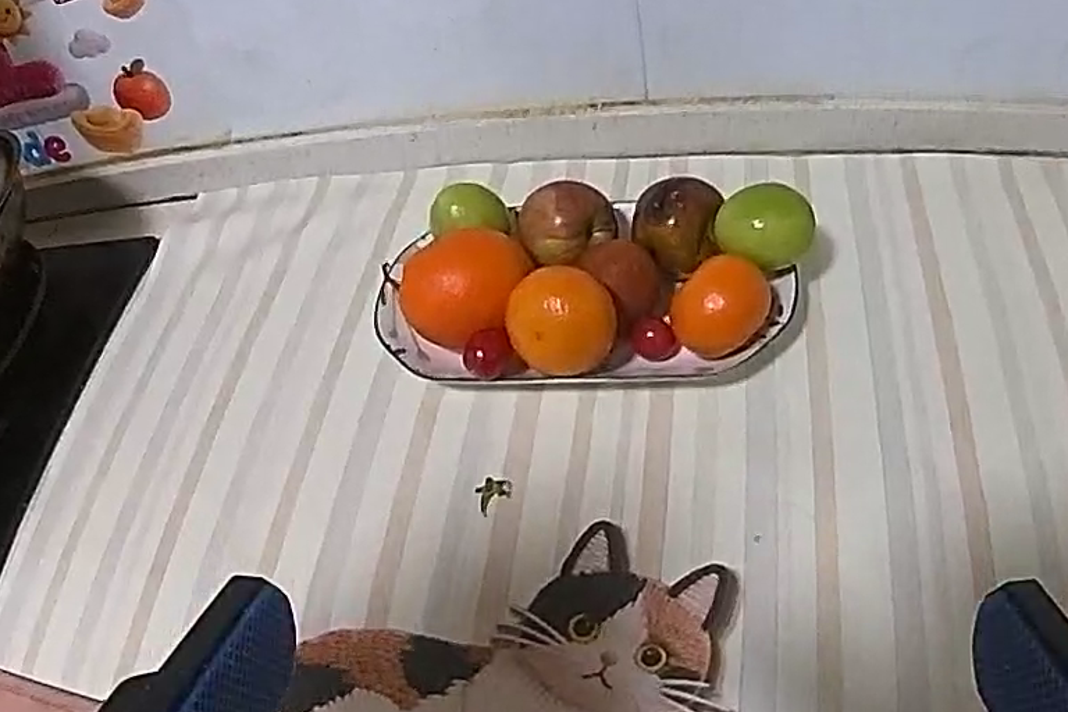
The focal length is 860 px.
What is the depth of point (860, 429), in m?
0.490
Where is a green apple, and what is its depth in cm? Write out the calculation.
Pixel: (764, 224)
Endpoints: (723, 203), (811, 244)
Size in the image = sqrt((811 - 723)^2 + (244 - 203)^2) = 97 px
True size: about 5.9 cm
Distance = focal length * true size / size in the image = 860 * 5.9 / 97 = 52.3 cm
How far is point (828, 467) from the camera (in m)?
0.475
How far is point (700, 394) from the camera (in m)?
0.519
